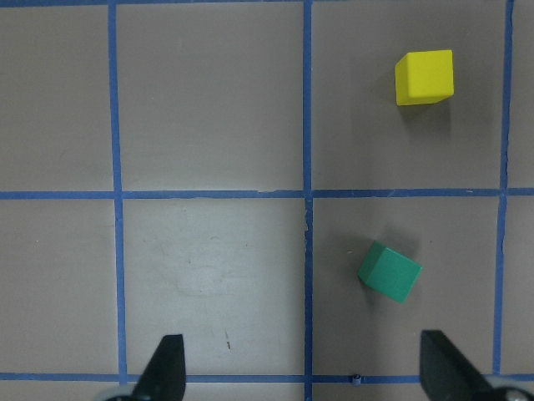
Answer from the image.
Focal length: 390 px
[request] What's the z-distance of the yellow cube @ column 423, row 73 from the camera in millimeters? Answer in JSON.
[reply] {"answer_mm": 423}
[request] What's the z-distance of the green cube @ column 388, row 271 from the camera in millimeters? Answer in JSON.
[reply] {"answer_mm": 436}
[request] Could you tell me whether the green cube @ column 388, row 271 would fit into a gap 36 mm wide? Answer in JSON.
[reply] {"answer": false}
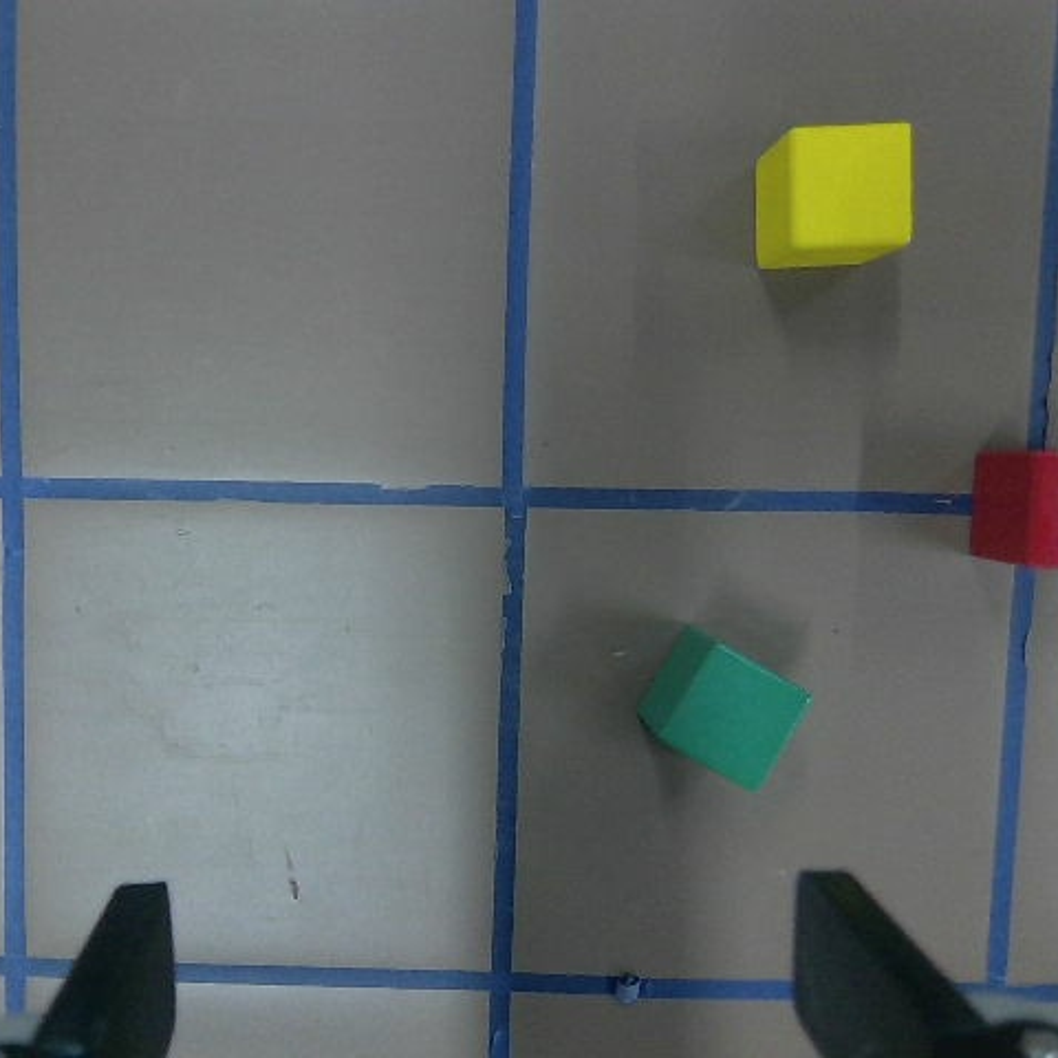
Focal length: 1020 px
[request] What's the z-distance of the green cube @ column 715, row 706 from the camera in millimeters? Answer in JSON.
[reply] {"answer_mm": 436}
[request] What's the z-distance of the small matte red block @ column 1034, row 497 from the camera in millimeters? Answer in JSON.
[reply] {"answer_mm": 430}
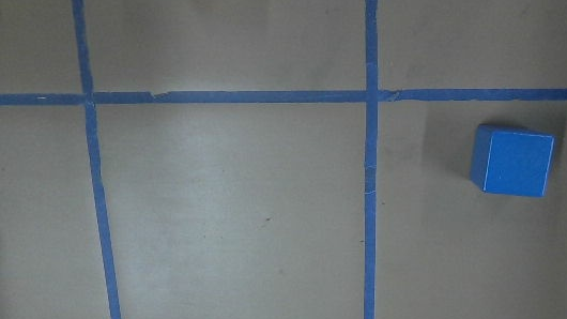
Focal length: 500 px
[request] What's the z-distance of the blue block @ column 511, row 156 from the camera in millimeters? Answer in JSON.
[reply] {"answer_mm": 387}
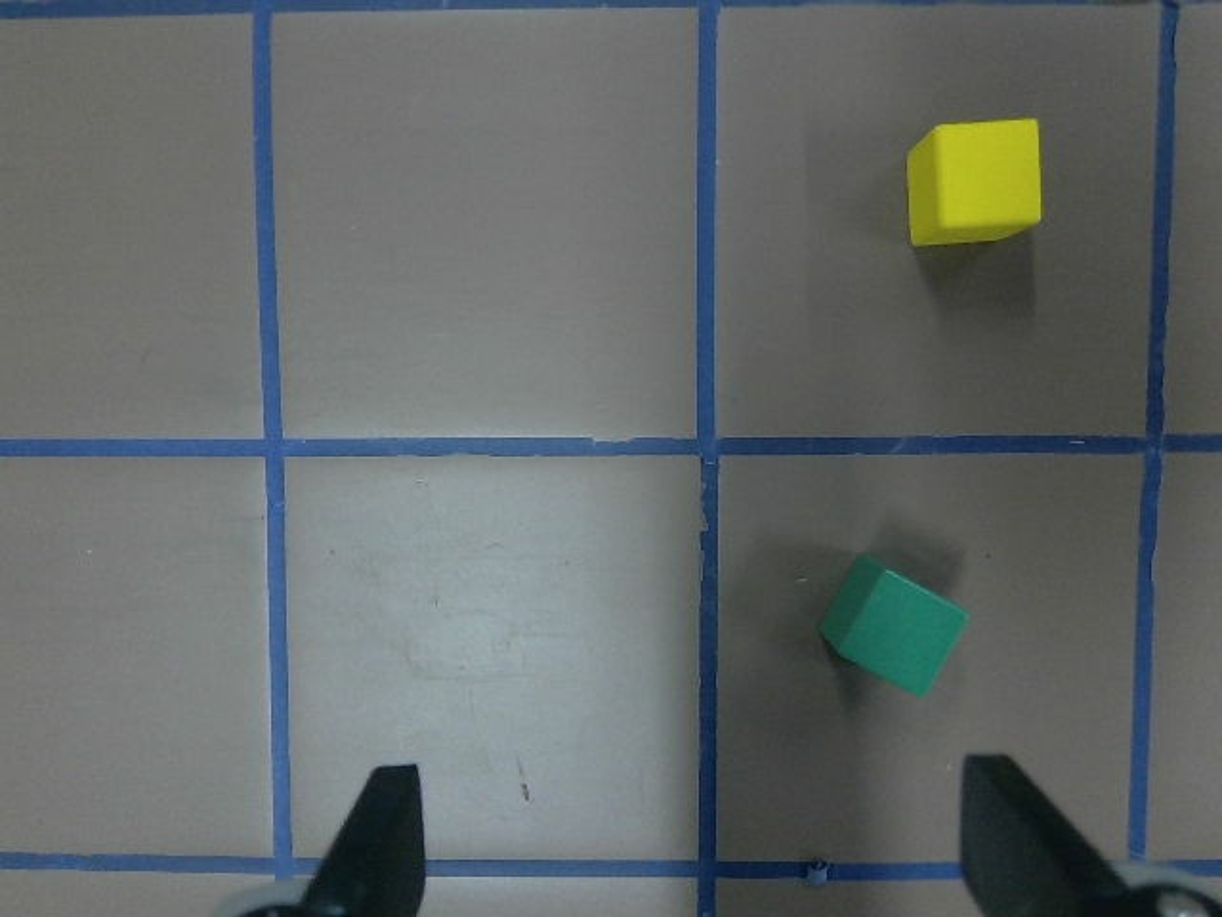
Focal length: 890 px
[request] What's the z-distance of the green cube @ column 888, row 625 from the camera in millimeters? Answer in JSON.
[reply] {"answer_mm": 436}
